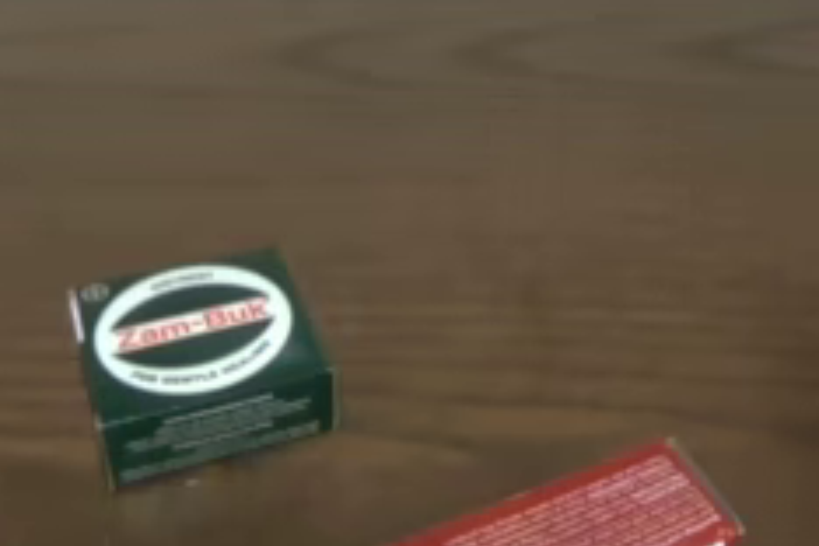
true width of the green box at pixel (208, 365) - 2.4 in
